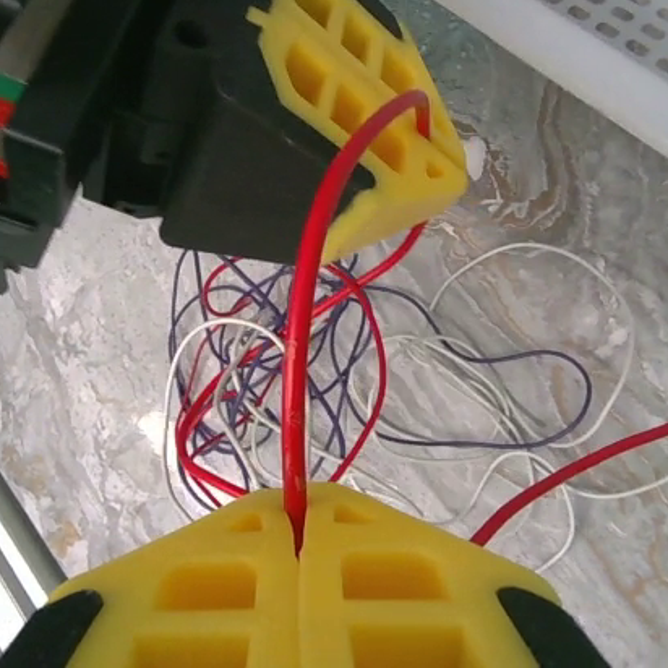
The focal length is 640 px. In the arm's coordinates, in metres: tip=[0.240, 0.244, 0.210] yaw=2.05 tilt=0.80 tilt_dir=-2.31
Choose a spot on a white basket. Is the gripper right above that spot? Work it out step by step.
White basket: at (657, 2)
Where the gripper would land: (449, 485)
Gap right in the picture ≈ 0.110 m
Gap up in the picture ≈ 0.202 m
Picture right, in the arm's axes = (cos(yaw), sin(yaw)) = (cos(2.05), sin(2.05)) = (-0.461, 0.887)
Picture up, in the arm's axes = (-sin(yaw), cos(yaw)) = (-0.887, -0.461)
Move = gap right × picture right + gap up × picture up = 0.110 × (-0.461, 0.887) + 0.202 × (-0.887, -0.461) = (-0.230, 0.004) m
Target = tip + move = (0.240, 0.244) + (-0.230, 0.004) = (0.010, 0.248) m
Length of the move = √((-0.230)² + 0.004²) = 0.230 m
Lined up (within 0.02 m)? 0.230 ≥ 0.02, so no
